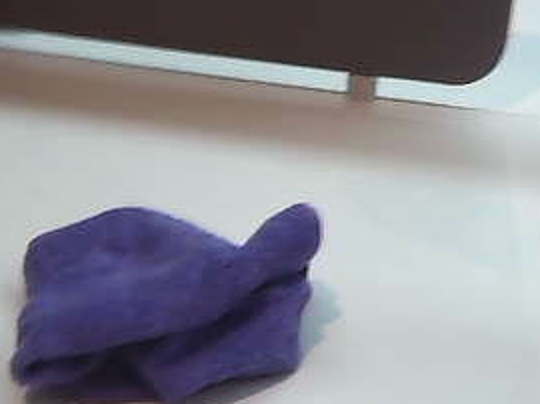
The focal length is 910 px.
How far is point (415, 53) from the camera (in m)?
0.65
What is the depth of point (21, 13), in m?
0.73
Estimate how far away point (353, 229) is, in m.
0.52
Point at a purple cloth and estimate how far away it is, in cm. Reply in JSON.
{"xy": [147, 307], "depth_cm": 38.0}
